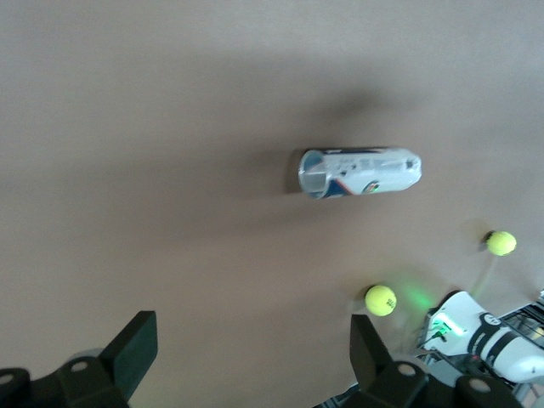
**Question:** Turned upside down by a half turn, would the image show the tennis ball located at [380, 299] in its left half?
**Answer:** yes

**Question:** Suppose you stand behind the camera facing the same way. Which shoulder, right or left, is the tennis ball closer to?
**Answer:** right

